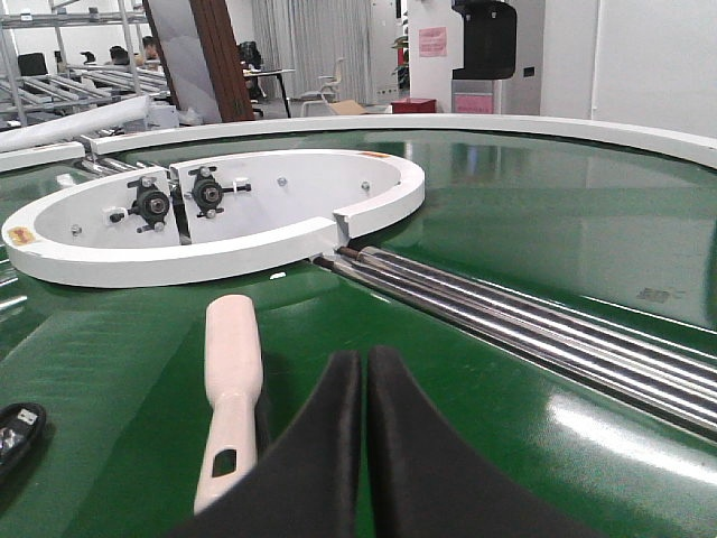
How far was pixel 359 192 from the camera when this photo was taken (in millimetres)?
1088

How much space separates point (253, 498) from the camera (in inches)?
2.61

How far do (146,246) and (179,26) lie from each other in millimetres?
1292

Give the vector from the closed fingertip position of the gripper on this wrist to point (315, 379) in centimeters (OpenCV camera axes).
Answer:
(-3.6, 7.2, 32.4)

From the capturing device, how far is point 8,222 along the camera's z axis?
78.0cm

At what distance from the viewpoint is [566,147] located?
1.197 meters

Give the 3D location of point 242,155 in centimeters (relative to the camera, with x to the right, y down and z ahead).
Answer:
(-24.5, -20.1, 115.7)

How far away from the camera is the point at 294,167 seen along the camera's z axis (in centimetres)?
114.9

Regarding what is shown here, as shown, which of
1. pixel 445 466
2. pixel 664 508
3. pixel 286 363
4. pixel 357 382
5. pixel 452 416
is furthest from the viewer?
pixel 286 363

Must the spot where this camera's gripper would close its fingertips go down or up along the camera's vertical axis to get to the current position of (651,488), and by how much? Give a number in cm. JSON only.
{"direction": "down", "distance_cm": 10.3}

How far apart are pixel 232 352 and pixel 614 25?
330.9 centimetres

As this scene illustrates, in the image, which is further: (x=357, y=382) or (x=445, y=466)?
(x=357, y=382)

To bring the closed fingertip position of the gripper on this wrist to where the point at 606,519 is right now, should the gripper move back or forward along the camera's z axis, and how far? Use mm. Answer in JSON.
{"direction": "forward", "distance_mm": 178}

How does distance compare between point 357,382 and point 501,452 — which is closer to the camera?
point 357,382

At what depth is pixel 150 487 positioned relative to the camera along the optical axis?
347 mm

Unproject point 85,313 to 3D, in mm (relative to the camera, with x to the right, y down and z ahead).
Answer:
(-285, 64, 580)

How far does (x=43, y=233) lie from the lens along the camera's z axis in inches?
30.79

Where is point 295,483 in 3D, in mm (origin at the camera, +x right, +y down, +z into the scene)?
(-8, 29, 70)

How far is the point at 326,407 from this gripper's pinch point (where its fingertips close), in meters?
0.030

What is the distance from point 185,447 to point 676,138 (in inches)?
40.91

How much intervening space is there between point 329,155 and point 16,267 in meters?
0.603

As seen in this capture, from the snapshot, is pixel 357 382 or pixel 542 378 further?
pixel 542 378

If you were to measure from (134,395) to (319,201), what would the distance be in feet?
2.430

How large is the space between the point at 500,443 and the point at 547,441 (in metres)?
0.030

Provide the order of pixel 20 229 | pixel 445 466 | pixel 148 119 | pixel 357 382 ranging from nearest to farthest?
pixel 445 466 → pixel 357 382 → pixel 20 229 → pixel 148 119

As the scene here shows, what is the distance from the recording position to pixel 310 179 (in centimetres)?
114.3

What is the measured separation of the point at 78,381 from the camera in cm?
46.5
